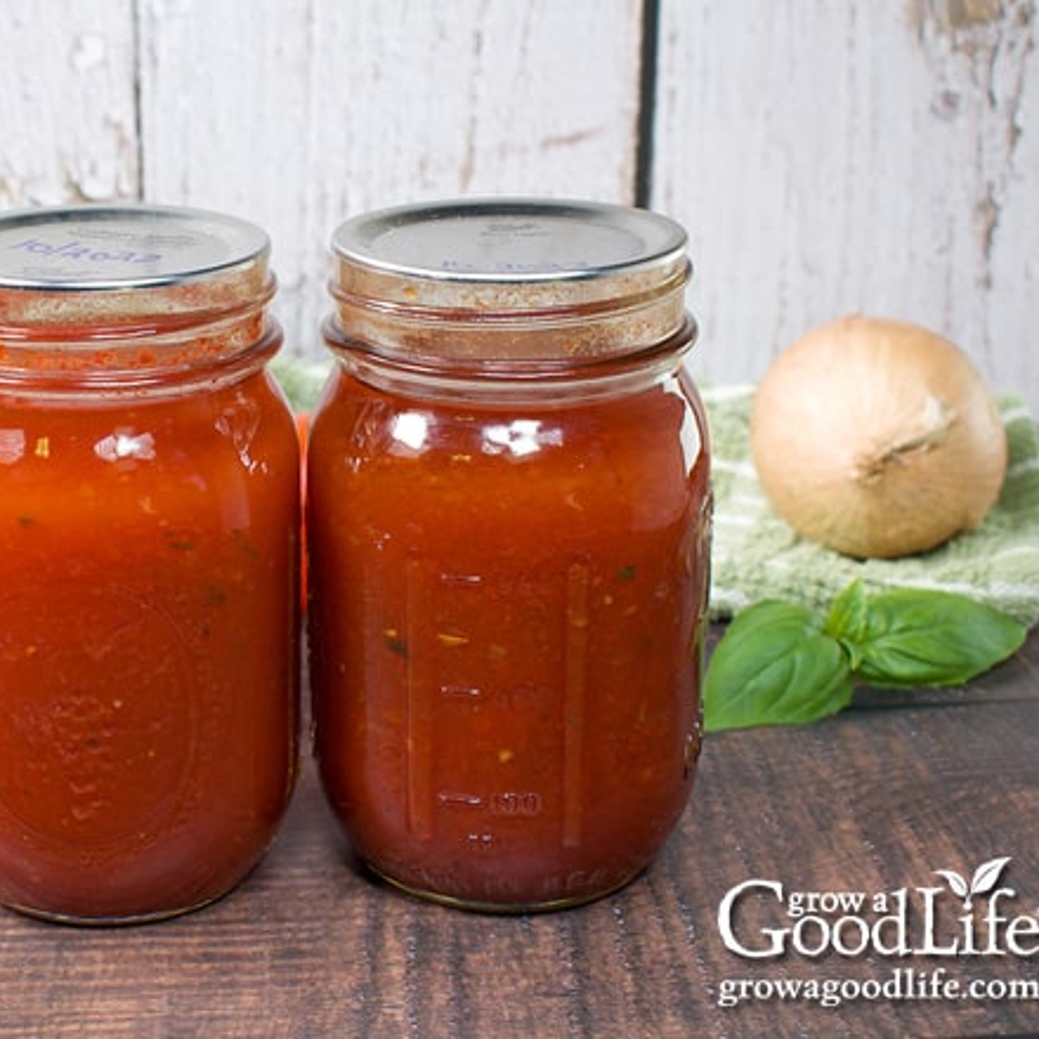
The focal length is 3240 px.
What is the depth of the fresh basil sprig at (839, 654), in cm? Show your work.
Edge pixels: (702, 698), (1026, 627)
Real size ≈ 7.5 cm
Apparent size = sqrt((1026 - 702)^2 + (698 - 627)^2) = 332 px
Depth = focal length * real size / apparent size = 3240 * 7.5 / 332 = 73.2 cm
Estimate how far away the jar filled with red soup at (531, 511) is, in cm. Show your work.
Edge pixels: (508, 197), (508, 910)
Real size ≈ 13.8 cm
Apparent size = 910 - 197 = 713 px
Depth = focal length * real size / apparent size = 3240 * 13.8 / 713 = 62.7 cm
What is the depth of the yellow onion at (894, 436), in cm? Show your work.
Edge pixels: (750, 436), (1006, 436)
Real size ≈ 6.3 cm
Apparent size = 1006 - 750 = 256 px
Depth = focal length * real size / apparent size = 3240 * 6.3 / 256 = 79.7 cm
